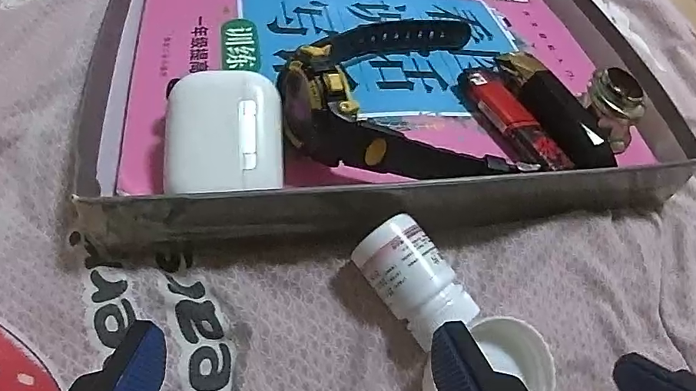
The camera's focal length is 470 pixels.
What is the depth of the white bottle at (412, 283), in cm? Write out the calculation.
Actual size: about 2.5 cm
Edges: (386, 303), (444, 260)
Apparent size = sqrt((444 - 386)^2 + (303 - 260)^2) = 72 px
Distance from the camera = focal length * actual size / apparent size = 470 * 2.5 / 72 = 16.3 cm
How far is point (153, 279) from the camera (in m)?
0.169
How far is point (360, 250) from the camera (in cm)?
16.5
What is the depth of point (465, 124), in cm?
22.0
